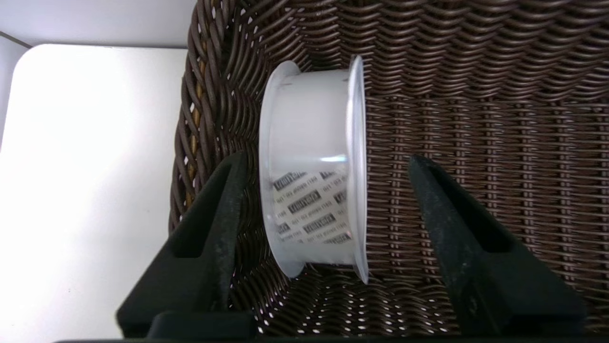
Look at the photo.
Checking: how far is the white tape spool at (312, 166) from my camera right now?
approx. 115 millimeters
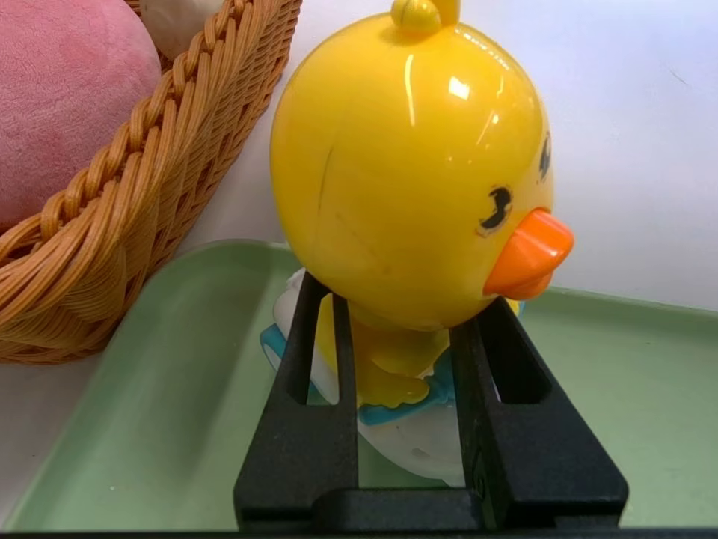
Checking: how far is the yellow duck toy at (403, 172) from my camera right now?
approx. 88 millimeters
